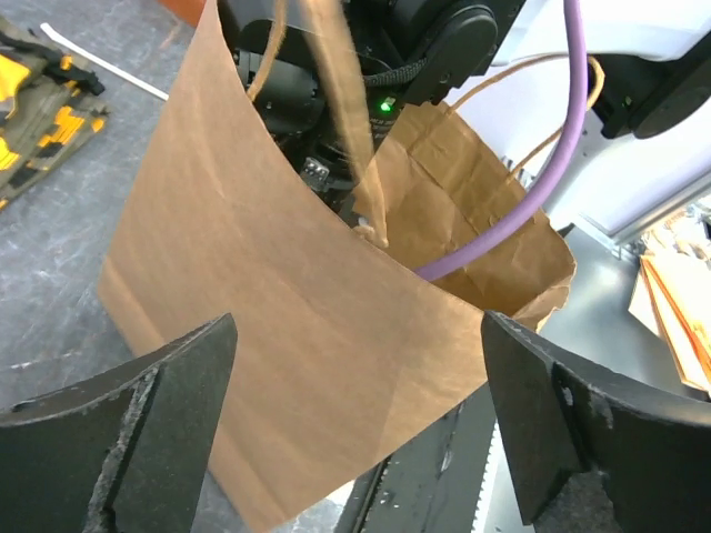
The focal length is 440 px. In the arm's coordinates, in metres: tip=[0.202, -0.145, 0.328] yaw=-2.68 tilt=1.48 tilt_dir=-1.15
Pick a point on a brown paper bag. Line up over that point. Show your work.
Brown paper bag: at (213, 227)
Where the gripper would land: (228, 469)
Error right in the picture ~ -0.053 m
Error up in the picture ~ 0.063 m
Picture right, in the arm's axes = (cos(yaw), sin(yaw)) = (cos(-2.68), sin(-2.68)) = (-0.895, -0.445)
Picture up, in the arm's axes = (-sin(yaw), cos(yaw)) = (0.445, -0.895)
Move = error right * picture right + error up * picture up = -0.053 * (-0.895, -0.445) + 0.063 * (0.445, -0.895) = (0.075, -0.033) m
New position = tip + move = (0.202, -0.145) + (0.075, -0.033) = (0.277, -0.178) m
Length of the move = sqrt(0.075**2 + (-0.033)**2) = 0.082 m
Lined up before moving (within 0.02 m)? 0.082 >= 0.02, so no
